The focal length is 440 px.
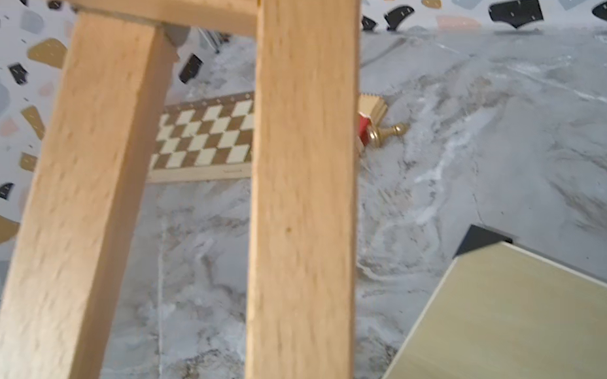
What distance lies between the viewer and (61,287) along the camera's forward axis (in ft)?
0.30

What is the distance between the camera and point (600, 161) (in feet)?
1.21

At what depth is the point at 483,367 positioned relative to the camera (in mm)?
312

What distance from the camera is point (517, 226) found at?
36.6 cm

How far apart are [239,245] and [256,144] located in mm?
412

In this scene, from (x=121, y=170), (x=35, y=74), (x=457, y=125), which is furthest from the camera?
(x=35, y=74)

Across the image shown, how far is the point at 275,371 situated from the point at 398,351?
0.30m

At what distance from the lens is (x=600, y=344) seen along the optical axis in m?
0.29

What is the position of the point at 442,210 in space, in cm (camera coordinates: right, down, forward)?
(12.5, 1.8, 40.3)

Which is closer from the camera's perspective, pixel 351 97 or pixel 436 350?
pixel 351 97

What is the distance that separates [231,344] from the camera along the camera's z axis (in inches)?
16.28

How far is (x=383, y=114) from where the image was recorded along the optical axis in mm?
506

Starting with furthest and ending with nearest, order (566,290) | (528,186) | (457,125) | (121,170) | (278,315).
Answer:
(457,125) → (528,186) → (566,290) → (121,170) → (278,315)

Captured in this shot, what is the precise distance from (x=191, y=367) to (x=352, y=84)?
1.298 feet

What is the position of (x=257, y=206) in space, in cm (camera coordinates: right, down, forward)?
(-0.8, 0.3, 7.7)

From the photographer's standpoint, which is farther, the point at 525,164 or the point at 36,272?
the point at 525,164

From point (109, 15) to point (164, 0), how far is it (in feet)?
0.07

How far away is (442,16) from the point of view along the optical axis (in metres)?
0.57

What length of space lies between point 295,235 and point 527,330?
29.9cm

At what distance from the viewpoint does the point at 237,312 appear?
0.43m

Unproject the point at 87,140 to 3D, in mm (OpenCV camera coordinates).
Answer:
(-48, -10, 97)

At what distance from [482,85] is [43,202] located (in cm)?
46.0

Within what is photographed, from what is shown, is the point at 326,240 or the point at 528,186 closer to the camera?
the point at 326,240
